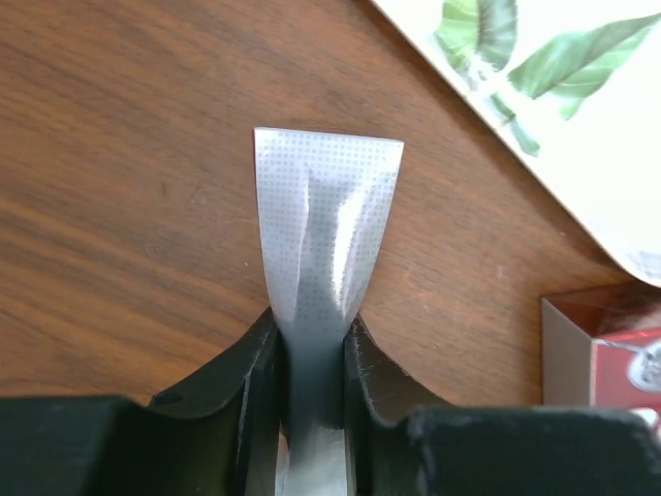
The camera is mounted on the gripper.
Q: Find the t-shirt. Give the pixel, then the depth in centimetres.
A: The camera can't see the t-shirt from here.
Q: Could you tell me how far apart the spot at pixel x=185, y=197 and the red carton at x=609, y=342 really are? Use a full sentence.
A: The 3D distance between the spot at pixel x=185, y=197 and the red carton at x=609, y=342 comes to 18 cm.
